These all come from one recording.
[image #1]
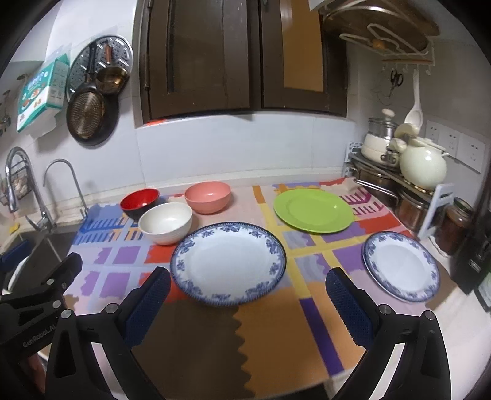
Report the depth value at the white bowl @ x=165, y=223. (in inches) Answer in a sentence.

The picture puts the white bowl @ x=165, y=223 at a depth of 16.7 inches.

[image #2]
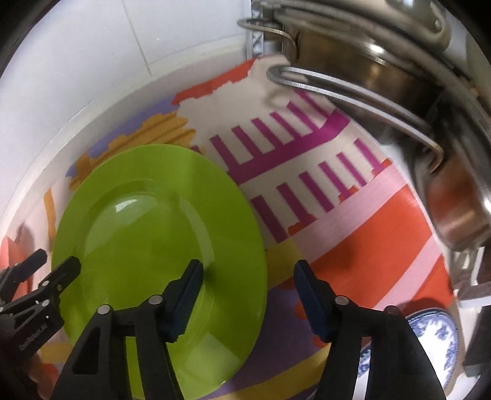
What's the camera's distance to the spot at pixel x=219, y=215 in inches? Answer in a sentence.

From where the picture was taken, the spot at pixel x=219, y=215 is about 4.8 inches away.

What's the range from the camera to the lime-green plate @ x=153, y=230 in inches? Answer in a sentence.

In camera coordinates, the lime-green plate @ x=153, y=230 has a depth of 5.3 inches.

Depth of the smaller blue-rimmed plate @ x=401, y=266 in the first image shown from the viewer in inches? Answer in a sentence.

The estimated depth of the smaller blue-rimmed plate @ x=401, y=266 in the first image shown from the camera is 11.3 inches.

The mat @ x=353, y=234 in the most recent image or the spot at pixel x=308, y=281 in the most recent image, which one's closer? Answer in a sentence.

Measured from the camera, the closer of the spot at pixel x=308, y=281 in the most recent image and the mat @ x=353, y=234 in the most recent image is the spot at pixel x=308, y=281 in the most recent image.

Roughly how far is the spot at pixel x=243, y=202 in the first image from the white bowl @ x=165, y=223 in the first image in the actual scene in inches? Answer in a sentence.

The estimated distance from the white bowl @ x=165, y=223 in the first image to the spot at pixel x=243, y=202 in the first image is 8.7 inches.

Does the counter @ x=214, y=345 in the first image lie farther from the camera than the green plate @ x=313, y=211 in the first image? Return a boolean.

False

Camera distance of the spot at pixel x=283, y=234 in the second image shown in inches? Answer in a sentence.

Looking through the camera, the spot at pixel x=283, y=234 in the second image shown is about 5.2 inches away.

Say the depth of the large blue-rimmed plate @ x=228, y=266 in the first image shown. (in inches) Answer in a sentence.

The distance from the camera to the large blue-rimmed plate @ x=228, y=266 in the first image shown is 13.0 inches.

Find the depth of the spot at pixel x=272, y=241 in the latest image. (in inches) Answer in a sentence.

The spot at pixel x=272, y=241 in the latest image has a depth from the camera of 5.1 inches.

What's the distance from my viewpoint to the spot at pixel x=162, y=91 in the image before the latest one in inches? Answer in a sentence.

The distance between the camera and the spot at pixel x=162, y=91 in the image before the latest one comes out to 17.6 inches.

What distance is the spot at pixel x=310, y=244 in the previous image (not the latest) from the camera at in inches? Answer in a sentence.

The distance from the camera to the spot at pixel x=310, y=244 in the previous image (not the latest) is 14.8 inches.

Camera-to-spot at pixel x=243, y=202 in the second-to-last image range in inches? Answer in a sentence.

The distance from the camera to the spot at pixel x=243, y=202 in the second-to-last image is 21.0 inches.

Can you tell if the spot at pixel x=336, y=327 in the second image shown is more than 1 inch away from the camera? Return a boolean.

True

